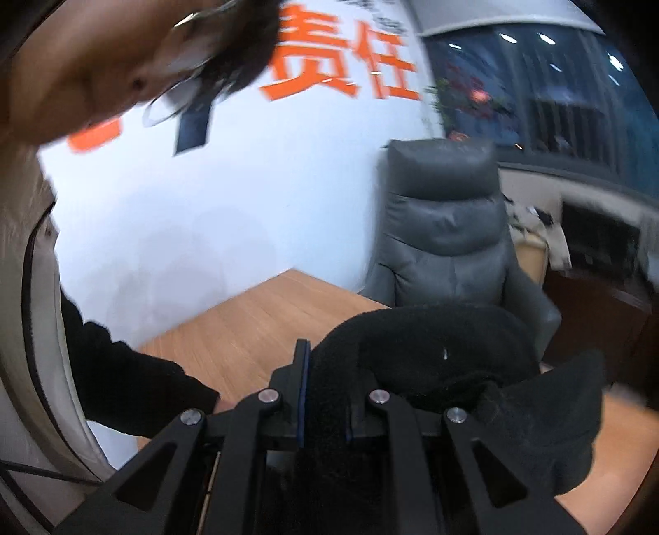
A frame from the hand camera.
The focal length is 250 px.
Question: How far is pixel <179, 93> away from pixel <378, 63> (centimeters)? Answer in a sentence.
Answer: The distance from pixel <179, 93> to pixel <378, 63> is 99.6 cm.

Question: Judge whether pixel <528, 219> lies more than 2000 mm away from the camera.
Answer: Nope

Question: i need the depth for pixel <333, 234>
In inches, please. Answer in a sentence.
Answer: Pixel <333, 234> lies at roughly 41.0 in from the camera.

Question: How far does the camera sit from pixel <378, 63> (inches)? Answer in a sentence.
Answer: From where the picture was taken, pixel <378, 63> is about 36.9 in away.

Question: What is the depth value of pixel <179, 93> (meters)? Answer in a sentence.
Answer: From the lens, pixel <179, 93> is about 0.515 m away.

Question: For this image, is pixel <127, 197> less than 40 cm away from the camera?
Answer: Nope

